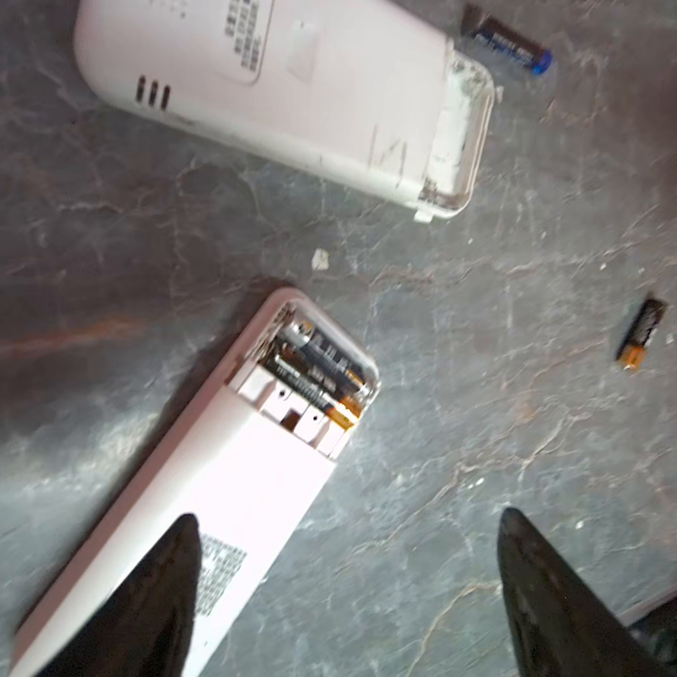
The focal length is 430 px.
Is the gold-ended battery at x=640, y=333 on the gripper's right or left side? Reply in plain English.
Answer: Horizontally, the gold-ended battery at x=640, y=333 is offset from the gripper to the right.
I need to center on the batteries at x=312, y=389. Shift left or right? Reply in plain English.
Answer: To line up with the batteries at x=312, y=389, the gripper must shift left.
How far away along the pointing direction is the gold-ended battery at x=640, y=333 from the gripper fingertips? Roughly is fine. Reply in plain English.
Answer: Along the gripper's pointing direction, the gold-ended battery at x=640, y=333 lies ahead of the fingertips by 0.15 m.
What is the fingertip distance to the blue-tipped battery at x=508, y=46? Roughly is fine. Reply in plain English.
Answer: The blue-tipped battery at x=508, y=46 lies roughly 0.17 m from the fingertips.
What lateral correction lines the TCP up with the emptied wide remote at x=272, y=60? Roughly is fine. Reply in plain English.
Answer: Lining my fingers up with the emptied wide remote at x=272, y=60 takes a sideways move of 0.02 m left.
Camera view: the slim remote at x=272, y=480 left or right of the gripper? Reply in plain English.
Answer: Compared with the jaws, the slim remote at x=272, y=480 is off to the left.
